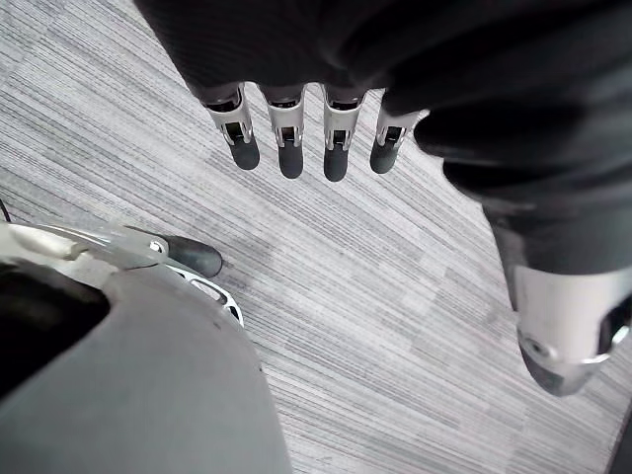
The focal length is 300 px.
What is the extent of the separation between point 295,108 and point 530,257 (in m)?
0.104

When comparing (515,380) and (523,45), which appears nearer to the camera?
(523,45)

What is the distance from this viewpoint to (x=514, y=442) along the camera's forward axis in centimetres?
81.2

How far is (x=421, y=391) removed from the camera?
708mm

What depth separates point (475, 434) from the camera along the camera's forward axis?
30.17 inches

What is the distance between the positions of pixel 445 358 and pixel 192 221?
25.27 inches

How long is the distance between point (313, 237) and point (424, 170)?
0.302 m

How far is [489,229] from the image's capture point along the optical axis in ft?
2.482

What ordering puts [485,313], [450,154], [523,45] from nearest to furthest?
[523,45], [450,154], [485,313]

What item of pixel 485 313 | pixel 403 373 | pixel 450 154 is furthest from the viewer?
pixel 485 313

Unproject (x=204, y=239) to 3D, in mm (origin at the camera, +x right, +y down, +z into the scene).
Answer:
(-213, -13, 541)

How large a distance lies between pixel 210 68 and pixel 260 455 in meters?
0.135

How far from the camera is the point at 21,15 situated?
44.5 centimetres

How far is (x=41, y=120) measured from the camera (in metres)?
0.461

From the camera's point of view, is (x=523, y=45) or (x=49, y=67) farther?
(x=49, y=67)

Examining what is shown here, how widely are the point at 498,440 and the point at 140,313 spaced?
97.8 cm

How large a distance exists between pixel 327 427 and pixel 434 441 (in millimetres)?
286

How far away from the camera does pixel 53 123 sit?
466 mm

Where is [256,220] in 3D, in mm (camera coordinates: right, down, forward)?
(-128, -49, 568)

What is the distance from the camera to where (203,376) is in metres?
0.116

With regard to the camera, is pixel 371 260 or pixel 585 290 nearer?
pixel 585 290

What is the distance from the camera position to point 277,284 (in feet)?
1.930

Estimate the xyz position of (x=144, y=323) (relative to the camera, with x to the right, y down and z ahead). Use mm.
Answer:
(-71, 30, 121)
